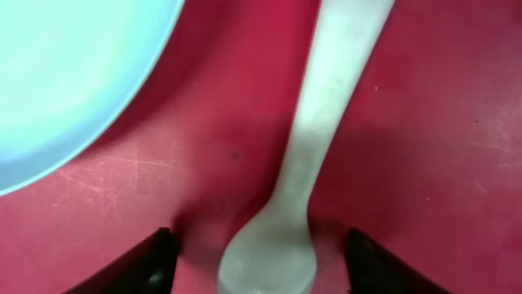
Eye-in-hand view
(1) Quick one: lateral offset from the jaws to the white spoon? (in centimeters)
Solution: 0.3 cm right, more or less.
(2) For alignment with the white spoon, how much vertical motion in the tool frame does the gripper need? (in centimeters)
Solution: Estimate: 0.8 cm down.
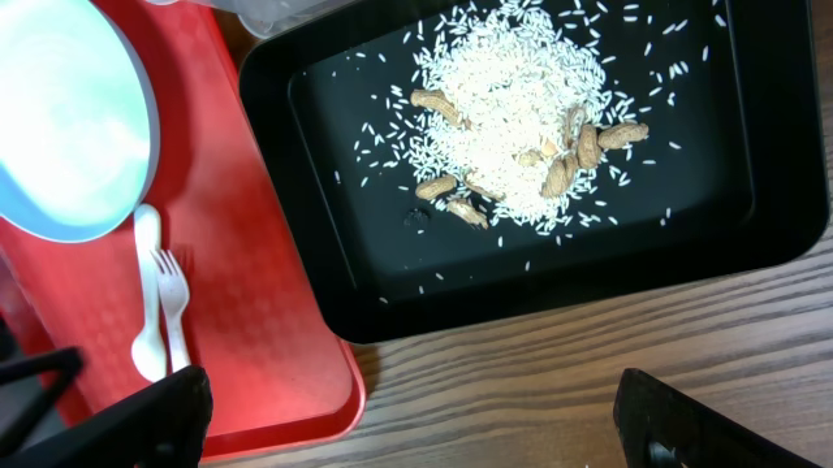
(3) Quick one: lateral offset from the jaws to the red tray at <288, 388>? (in centimeters)
Solution: 9.9 cm left, more or less.
(4) For alignment with the red tray at <288, 388>, how much vertical motion in the tool frame does the gripper need? (in centimeters)
Solution: Estimate: 17.7 cm down.
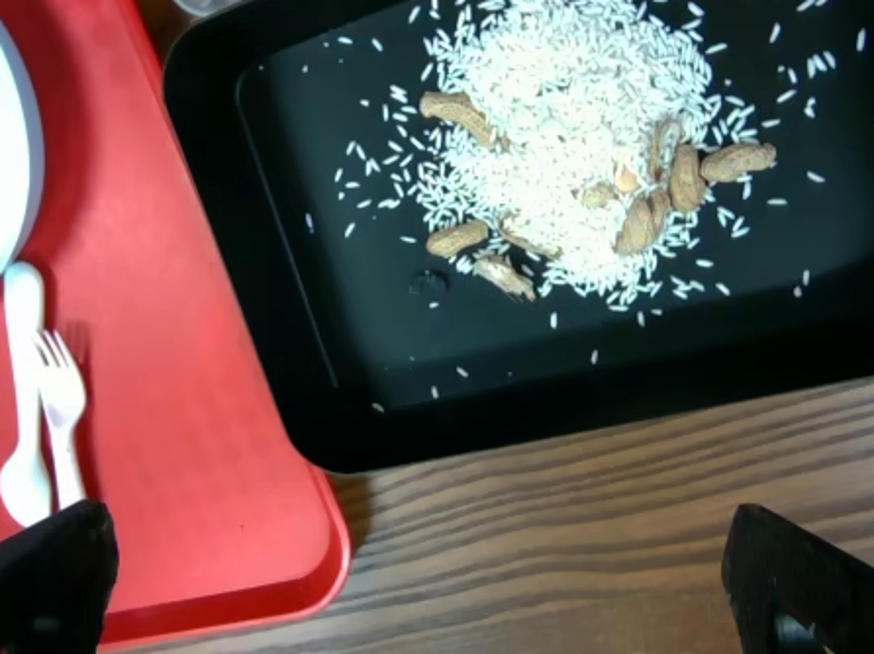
(5) Quick one: lateral offset from the jaws to the red tray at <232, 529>? (in centimeters)
Solution: 9.8 cm left, more or less.
